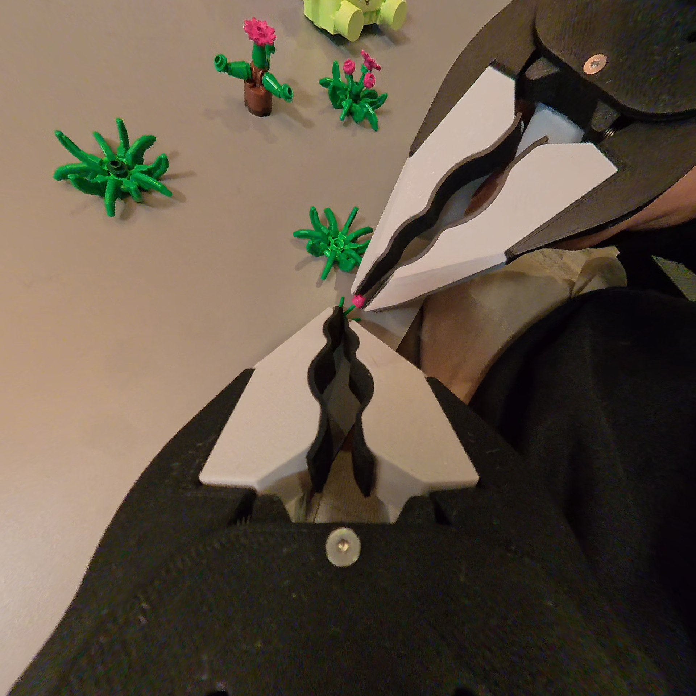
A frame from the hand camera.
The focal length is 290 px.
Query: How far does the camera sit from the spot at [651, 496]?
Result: 0.116 metres
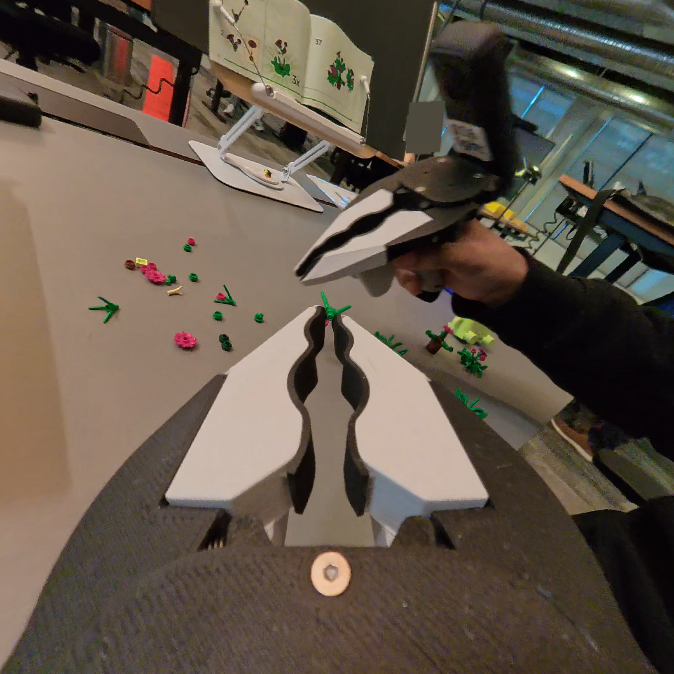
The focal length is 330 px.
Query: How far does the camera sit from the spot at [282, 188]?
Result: 0.629 metres
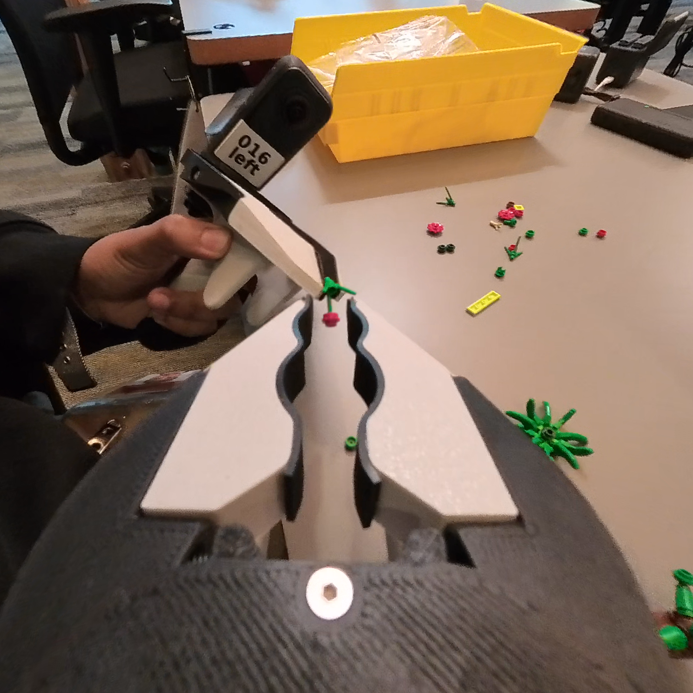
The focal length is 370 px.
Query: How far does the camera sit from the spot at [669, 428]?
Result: 0.236 metres
